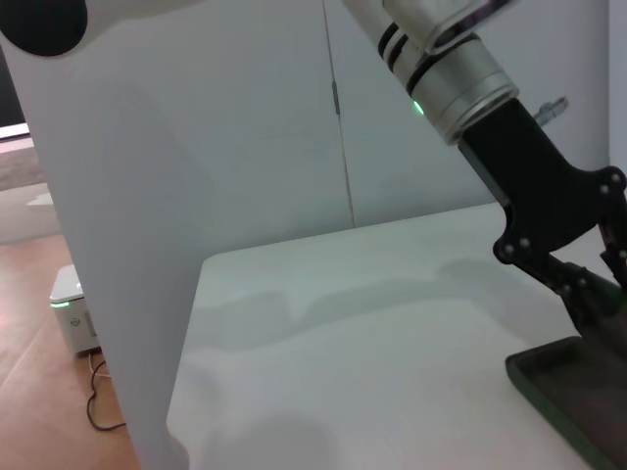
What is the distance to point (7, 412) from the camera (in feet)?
5.358

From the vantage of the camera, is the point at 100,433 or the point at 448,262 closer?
the point at 448,262

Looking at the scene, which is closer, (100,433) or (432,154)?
(432,154)

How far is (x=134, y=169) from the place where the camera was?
741mm

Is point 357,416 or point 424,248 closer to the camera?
point 357,416

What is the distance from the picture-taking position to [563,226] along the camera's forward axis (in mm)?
391

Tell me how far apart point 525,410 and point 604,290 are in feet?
0.332

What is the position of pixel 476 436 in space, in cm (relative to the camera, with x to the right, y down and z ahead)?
(10.7, 13.6, 40.8)

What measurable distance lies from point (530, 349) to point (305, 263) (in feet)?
0.978

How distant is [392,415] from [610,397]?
0.500 ft

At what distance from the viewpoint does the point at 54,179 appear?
0.732 m

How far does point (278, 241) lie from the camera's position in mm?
797

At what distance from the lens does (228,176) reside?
0.759m

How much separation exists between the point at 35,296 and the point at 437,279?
2.103m

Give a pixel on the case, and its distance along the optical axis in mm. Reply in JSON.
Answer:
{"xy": [568, 391], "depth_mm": 427}

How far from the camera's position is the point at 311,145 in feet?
2.488

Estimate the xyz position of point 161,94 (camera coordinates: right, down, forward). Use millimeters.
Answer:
(-190, -170, 712)

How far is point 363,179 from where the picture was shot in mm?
785
